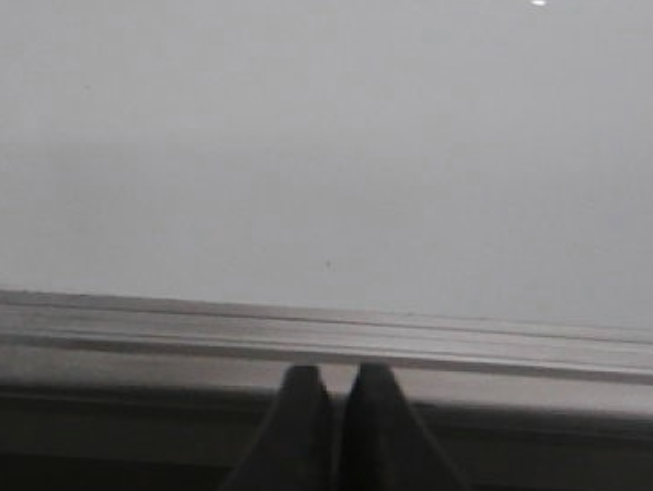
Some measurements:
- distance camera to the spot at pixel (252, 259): 0.19 m
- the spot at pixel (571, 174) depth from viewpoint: 0.19 m
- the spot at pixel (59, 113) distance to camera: 0.20 m
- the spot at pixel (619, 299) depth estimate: 0.19 m
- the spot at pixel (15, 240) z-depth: 0.20 m
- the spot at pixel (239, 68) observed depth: 0.20 m
